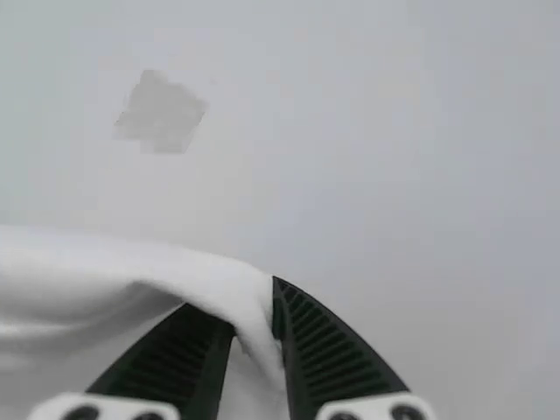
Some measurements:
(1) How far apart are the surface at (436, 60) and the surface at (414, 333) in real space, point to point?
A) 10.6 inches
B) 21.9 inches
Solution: A
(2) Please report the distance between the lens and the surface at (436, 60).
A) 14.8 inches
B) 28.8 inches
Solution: A
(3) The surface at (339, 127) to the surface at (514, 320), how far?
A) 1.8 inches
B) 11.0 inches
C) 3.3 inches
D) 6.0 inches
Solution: B
